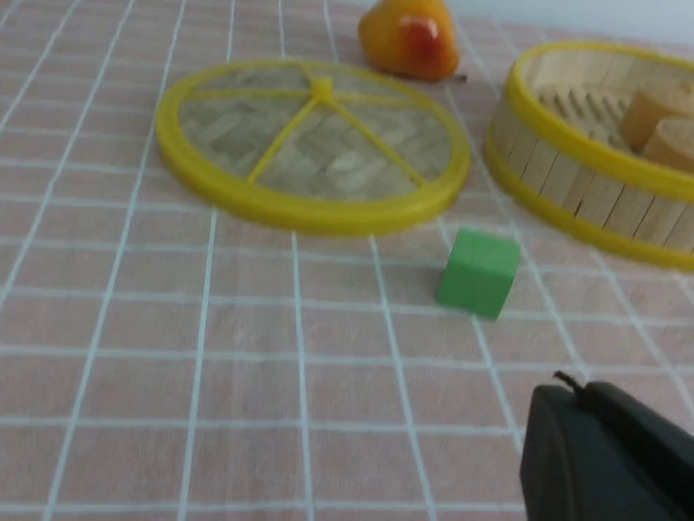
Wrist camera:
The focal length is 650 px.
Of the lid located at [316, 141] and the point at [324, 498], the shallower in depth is the point at [324, 498].
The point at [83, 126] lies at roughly 17.5 in from the camera.
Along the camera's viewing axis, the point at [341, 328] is 13.2 in out.
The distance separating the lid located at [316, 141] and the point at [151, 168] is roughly 4.3 in.
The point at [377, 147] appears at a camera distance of 17.0 in.
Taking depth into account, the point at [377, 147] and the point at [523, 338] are 6.2 in apart.
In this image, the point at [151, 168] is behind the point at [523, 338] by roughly 2.5 in.
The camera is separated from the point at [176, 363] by 11.8 in.
